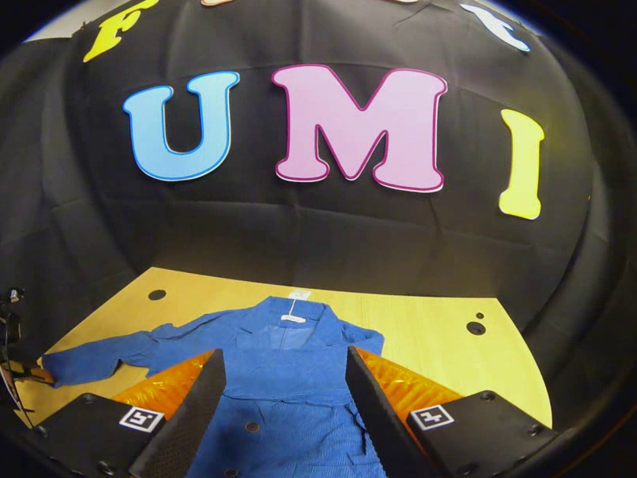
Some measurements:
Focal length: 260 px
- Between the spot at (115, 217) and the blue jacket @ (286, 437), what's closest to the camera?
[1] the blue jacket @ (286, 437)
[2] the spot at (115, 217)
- [1]
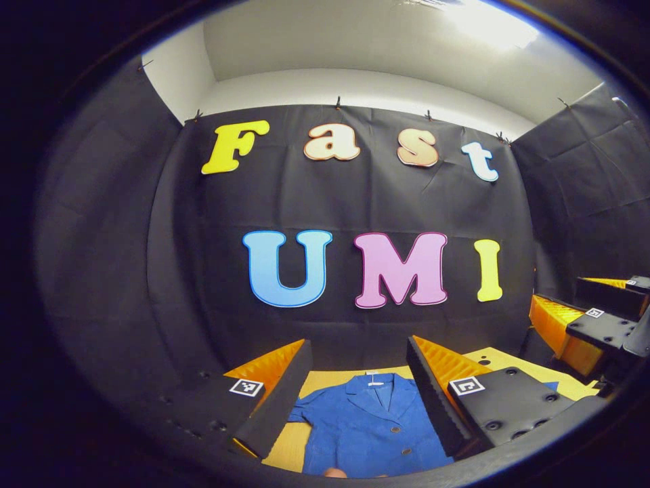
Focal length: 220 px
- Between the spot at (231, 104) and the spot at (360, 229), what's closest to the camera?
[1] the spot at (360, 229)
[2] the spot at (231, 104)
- [1]
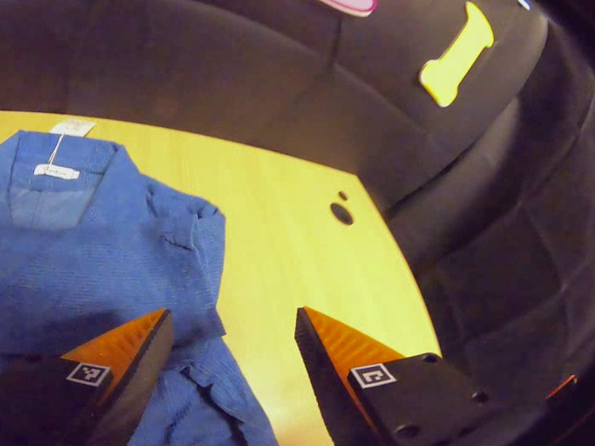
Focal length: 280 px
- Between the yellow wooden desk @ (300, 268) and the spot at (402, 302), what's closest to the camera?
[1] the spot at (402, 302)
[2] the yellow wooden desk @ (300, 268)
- [2]
